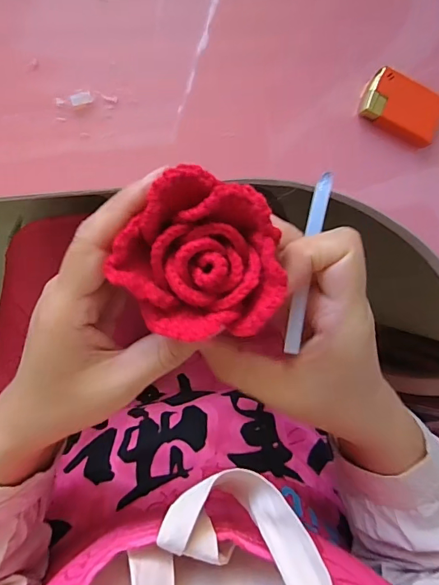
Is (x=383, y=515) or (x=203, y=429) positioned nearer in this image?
(x=383, y=515)

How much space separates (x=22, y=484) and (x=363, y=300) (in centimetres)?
21.9

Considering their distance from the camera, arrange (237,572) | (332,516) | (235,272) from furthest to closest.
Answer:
(332,516) > (237,572) > (235,272)

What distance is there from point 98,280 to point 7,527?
7.55 inches

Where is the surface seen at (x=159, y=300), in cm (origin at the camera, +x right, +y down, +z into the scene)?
(-2.6, 0.2, 17.7)

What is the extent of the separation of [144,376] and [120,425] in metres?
0.224

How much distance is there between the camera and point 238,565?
238 mm

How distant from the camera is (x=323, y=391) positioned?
216 millimetres

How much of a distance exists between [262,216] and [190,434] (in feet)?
0.862

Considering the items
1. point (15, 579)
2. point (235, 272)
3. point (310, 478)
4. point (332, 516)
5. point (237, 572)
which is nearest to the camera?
point (235, 272)

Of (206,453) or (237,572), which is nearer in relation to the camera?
(237,572)

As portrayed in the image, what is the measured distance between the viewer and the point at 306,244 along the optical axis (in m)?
0.189

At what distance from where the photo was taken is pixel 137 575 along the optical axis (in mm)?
198

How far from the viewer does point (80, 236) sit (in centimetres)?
17.3

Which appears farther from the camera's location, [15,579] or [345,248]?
[15,579]

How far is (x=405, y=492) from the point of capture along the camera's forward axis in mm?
277

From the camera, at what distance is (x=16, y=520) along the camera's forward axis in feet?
0.883

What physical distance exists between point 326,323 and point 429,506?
16.6 centimetres

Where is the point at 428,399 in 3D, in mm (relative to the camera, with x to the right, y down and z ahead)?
(405, 203, 857)

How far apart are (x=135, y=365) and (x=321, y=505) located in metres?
0.258

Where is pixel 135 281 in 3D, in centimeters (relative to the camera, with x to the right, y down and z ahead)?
(-3.6, -0.6, 17.4)

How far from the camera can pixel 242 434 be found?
0.397 metres

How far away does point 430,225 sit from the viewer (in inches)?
28.99
